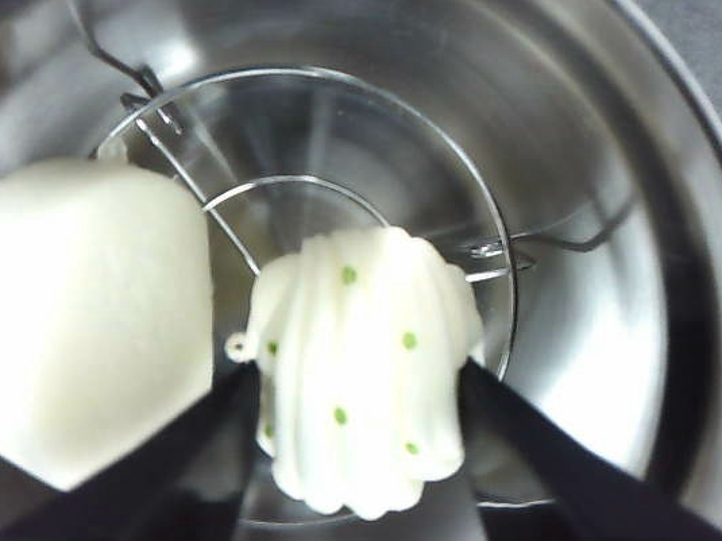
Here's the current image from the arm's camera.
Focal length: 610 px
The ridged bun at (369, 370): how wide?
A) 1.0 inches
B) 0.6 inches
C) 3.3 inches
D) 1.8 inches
D
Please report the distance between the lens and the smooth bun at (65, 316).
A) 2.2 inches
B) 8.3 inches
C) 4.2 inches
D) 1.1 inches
C
